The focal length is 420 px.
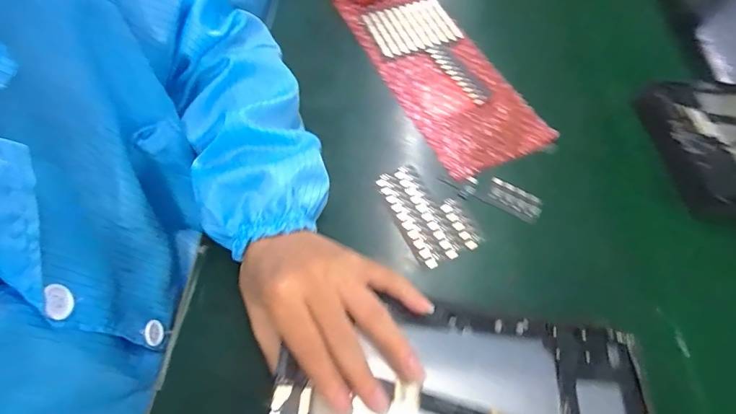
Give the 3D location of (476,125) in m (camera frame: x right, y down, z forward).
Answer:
(0.109, -0.082, 0.419)

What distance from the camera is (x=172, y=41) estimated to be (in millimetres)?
295

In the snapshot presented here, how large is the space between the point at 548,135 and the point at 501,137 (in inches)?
1.79

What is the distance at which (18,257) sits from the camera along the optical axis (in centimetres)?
19.7

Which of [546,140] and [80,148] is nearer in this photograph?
[80,148]

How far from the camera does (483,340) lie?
28.0 centimetres

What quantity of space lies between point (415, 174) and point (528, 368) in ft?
0.632

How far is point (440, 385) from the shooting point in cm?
26.3

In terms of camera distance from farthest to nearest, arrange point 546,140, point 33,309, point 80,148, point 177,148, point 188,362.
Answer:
point 188,362, point 546,140, point 177,148, point 80,148, point 33,309

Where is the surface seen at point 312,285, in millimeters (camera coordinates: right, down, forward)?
(-34, 47, 253)

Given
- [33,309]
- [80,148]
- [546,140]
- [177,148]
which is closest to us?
[33,309]

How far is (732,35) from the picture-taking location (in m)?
0.641

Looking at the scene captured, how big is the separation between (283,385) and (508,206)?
0.244 m

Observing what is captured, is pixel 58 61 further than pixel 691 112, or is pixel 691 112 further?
pixel 691 112

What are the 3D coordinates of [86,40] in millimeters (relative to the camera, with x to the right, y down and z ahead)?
(-155, -92, 230)

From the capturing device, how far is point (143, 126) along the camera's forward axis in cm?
28.6

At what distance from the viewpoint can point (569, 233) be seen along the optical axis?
1.198 feet

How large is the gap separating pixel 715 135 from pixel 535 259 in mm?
222

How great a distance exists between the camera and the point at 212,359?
549mm

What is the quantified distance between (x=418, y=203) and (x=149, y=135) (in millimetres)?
222

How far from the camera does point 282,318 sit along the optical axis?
24.3 cm

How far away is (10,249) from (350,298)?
0.172 metres

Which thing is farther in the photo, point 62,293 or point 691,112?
point 691,112
